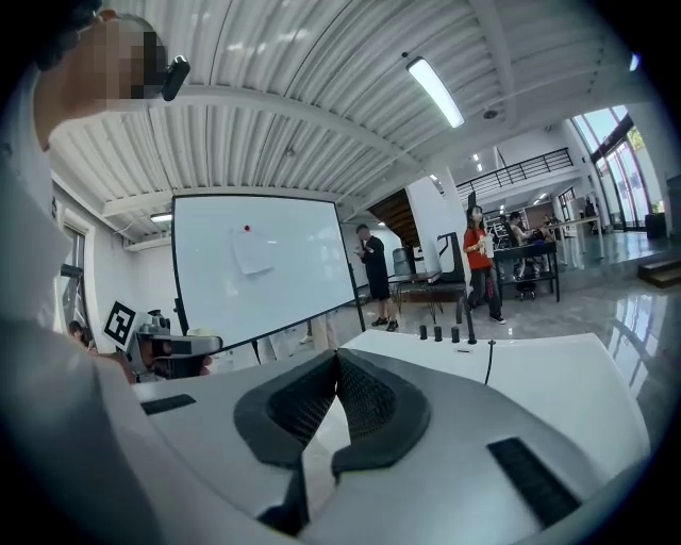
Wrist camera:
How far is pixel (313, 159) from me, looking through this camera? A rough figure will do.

229 cm

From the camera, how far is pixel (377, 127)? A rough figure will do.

180 cm

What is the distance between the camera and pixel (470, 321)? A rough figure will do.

70 cm

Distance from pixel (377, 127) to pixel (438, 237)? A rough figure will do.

264 cm

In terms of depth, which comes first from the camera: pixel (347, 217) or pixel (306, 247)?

Pixel (306, 247)

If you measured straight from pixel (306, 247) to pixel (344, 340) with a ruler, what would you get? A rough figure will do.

196 cm

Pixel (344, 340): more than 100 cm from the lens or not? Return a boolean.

True

